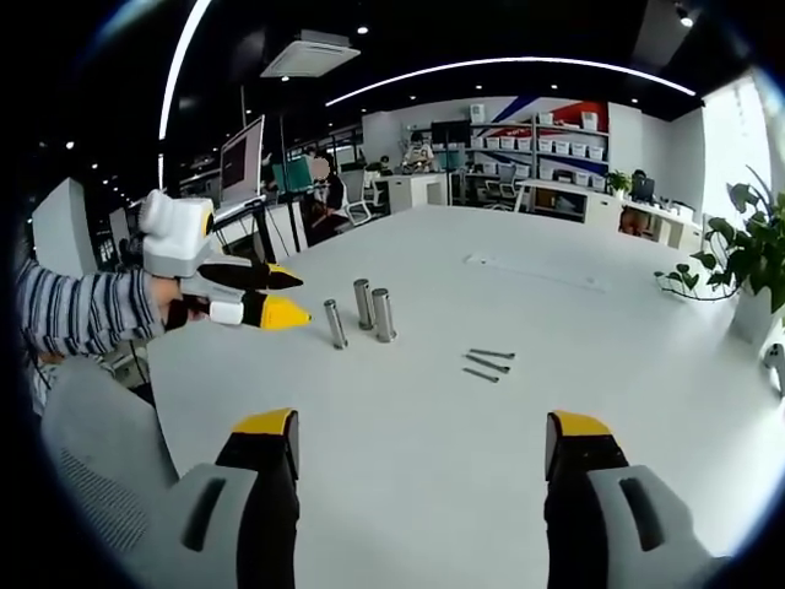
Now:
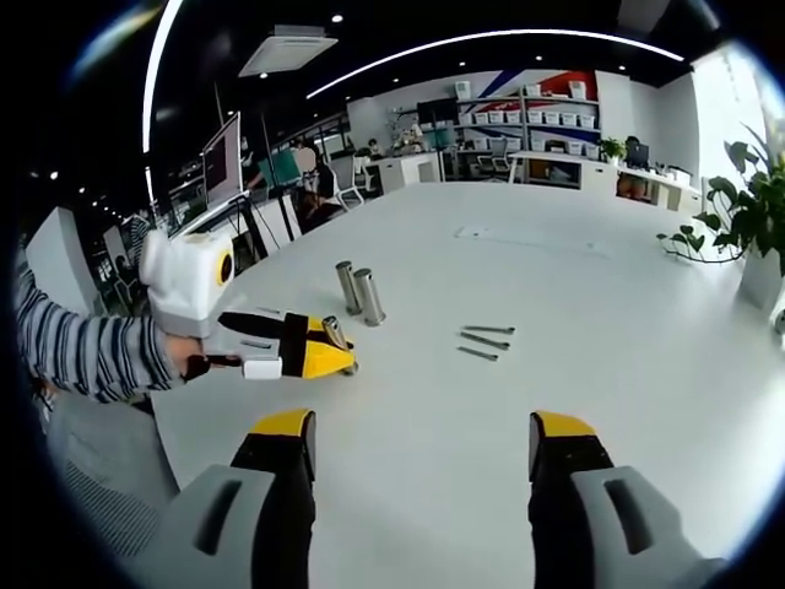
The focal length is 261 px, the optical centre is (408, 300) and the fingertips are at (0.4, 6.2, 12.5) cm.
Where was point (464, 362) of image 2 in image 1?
[468, 383]
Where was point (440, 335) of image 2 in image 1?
[447, 356]
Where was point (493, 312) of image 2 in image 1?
[496, 337]
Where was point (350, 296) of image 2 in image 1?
[363, 312]
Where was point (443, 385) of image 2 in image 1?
[448, 402]
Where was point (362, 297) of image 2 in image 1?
[375, 314]
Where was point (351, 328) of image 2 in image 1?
[362, 342]
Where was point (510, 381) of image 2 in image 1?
[510, 402]
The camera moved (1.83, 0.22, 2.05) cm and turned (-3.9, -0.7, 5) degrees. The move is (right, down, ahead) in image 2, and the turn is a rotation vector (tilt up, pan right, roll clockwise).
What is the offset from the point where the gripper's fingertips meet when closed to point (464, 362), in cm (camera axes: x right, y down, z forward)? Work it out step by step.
Match in image 1: (468, 383)
Lens distortion: too large to triangulate
Estimated depth ≈ 23.1 cm
Right of the camera ≈ 5.2 cm
Down from the camera ≈ 5.7 cm
Offset = (right, down, depth) − fingertips = (5.2, 5.7, 23.1) − (0.4, 6.2, 12.5) = (4.8, -0.5, 10.6) cm
Would closing now pinch that exact spot? no
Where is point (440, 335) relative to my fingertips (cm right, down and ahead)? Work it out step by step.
Match in image 1: (447, 356)
Lens distortion: small
With the camera's turn undone = (447, 356) rotated by (3.9, 0.7, -5) degrees = (454, 334)
Disparity in x = 454 − 440 = 14 px
Pixels from centre = 454 − 408 = 46 px
Depth = (focal length × move right − pixels from centre × move ahead) / disparity = (261 × 1.83 − 46 × 2.05) / 14 = (477.63 − 94.3) / 14 = 383.33 / 14 = 27.4 cm
Right of the camera = (x − centre x) × depth / focal length = (440 − 408) × 27.4 / 261 = 3.4 cm
Down from the camera = (y − centre y) × depth / focal length = (335 − 300) × 27.4 / 261 = 3.7 cm
Offset = (right, down, depth) − fingertips = (3.4, 3.7, 27.4) − (0.4, 6.2, 12.5) = (3.0, -2.5, 14.9) cm
Would closing now pinch that exact spot? no
